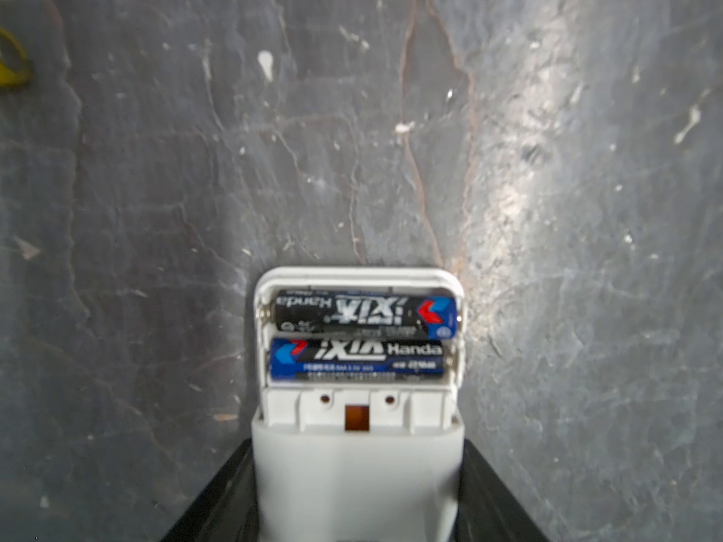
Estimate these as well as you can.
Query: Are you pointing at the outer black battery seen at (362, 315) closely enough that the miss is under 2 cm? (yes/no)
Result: no
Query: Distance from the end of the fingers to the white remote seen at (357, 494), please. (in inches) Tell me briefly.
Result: The white remote seen at (357, 494) is located 0.7 in from the end effector's fingertips.
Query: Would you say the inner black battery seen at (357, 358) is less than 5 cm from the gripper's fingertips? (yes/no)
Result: yes
